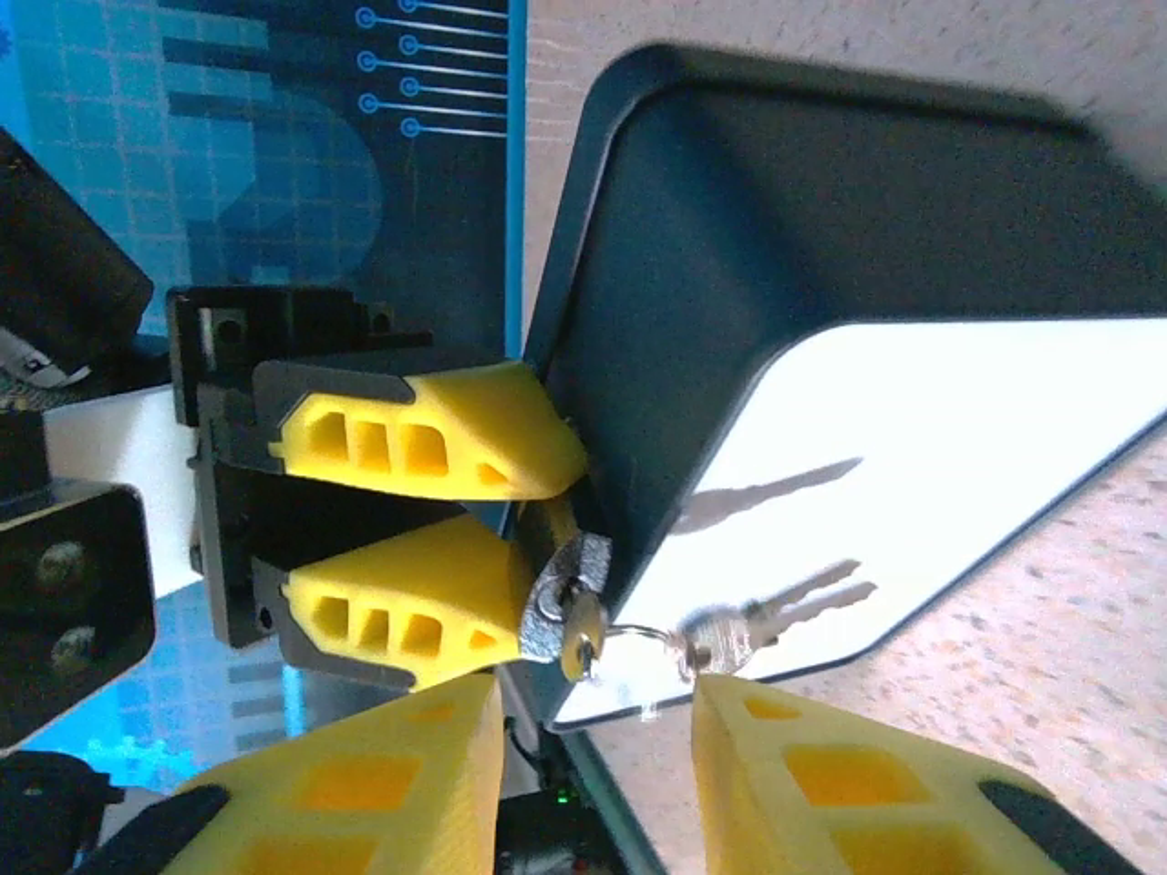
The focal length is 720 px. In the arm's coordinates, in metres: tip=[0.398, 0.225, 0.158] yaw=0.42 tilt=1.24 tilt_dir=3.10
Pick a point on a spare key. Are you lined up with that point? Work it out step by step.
Spare key: at (783, 611)
Where the gripper would land if lowered straight down: right of the picture
Gap right in the picture ≈ -0.055 m
Gap up in the picture ≈ -0.008 m
Picture right, in the arm's axes = (cos(yaw), sin(yaw)) = (cos(0.42), sin(0.42)) = (0.913, 0.408)
Picture up, in the arm's axes = (-sin(yaw), cos(yaw)) = (-0.408, 0.913)
Move = gap right × picture right + gap up × picture up = -0.055 × (0.913, 0.408) + (-0.008) × (-0.408, 0.913) = (-0.047, -0.030) m
Goal = tip + move = (0.398, 0.225) + (-0.047, -0.030) = (0.351, 0.195) m
Distance to move = √((-0.047)² + (-0.030)²) = 0.056 m
Lined up (within 0.02 m)? 0.056 ≥ 0.02, so no
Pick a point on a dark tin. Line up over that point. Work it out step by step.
Dark tin: at (821, 237)
Where the gripper would land if lowered straight down: right of the picture
Gap right in the picture ≈ -0.002 m
Gap up in the picture ≈ 0.064 m
Picture right, in the arm's axes = (cos(yaw), sin(yaw)) = (cos(0.42), sin(0.42)) = (0.913, 0.408)
Picture up, in the arm's axes = (-sin(yaw), cos(yaw)) = (-0.408, 0.913)
Move = gap right × picture right + gap up × picture up = -0.002 × (0.913, 0.408) + 0.064 × (-0.408, 0.913) = (-0.028, 0.058) m
Goal = tip + move = (0.398, 0.225) + (-0.028, 0.058) = (0.370, 0.283) m
Distance to move = √((-0.028)² + 0.058²) = 0.064 m
Lined up already (within 0.02 m)? 0.064 ≥ 0.02, so no
